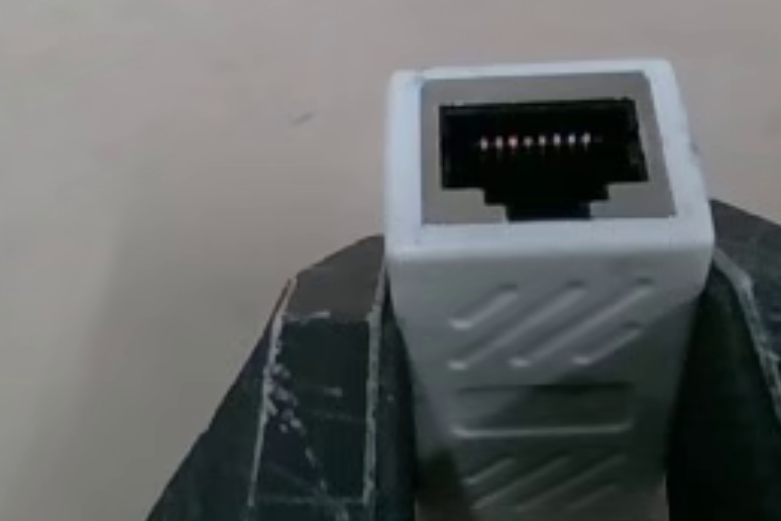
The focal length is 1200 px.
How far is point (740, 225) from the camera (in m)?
0.084
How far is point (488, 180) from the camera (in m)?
0.084
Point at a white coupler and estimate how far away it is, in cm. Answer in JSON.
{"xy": [549, 277], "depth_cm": 7.7}
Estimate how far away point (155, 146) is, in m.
0.126
